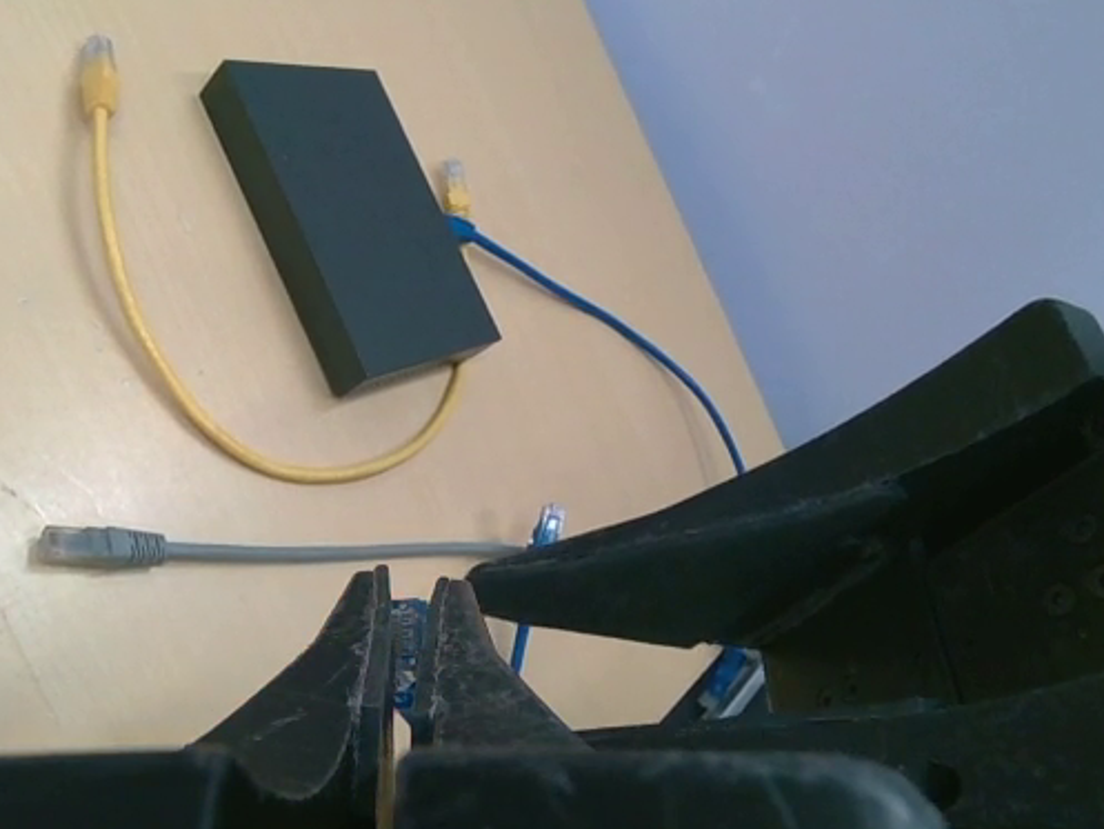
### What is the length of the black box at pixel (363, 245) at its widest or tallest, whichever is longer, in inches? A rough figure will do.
6 in.

